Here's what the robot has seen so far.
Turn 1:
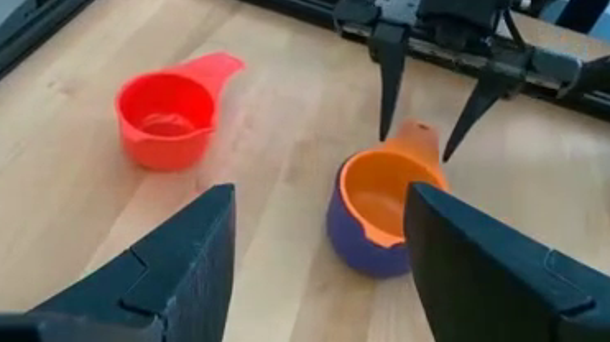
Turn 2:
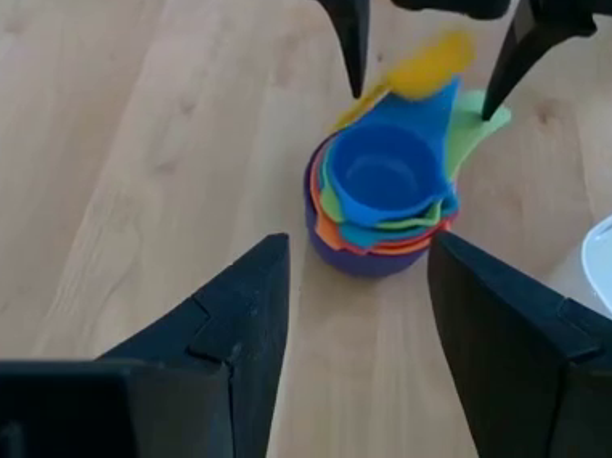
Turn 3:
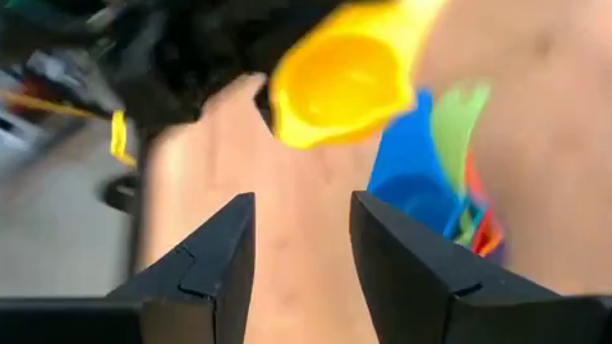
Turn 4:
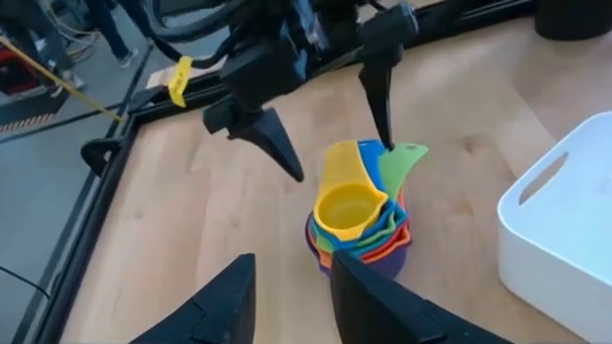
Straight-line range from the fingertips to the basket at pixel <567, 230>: 11.6 inches.
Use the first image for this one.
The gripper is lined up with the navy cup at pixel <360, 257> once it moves 1.9 inches right and 5.9 inches down.
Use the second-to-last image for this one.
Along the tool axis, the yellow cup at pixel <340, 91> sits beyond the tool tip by 2.6 inches.
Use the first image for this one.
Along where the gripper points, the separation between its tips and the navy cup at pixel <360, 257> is 8.1 inches.
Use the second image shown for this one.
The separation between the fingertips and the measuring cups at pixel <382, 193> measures 6.8 inches.
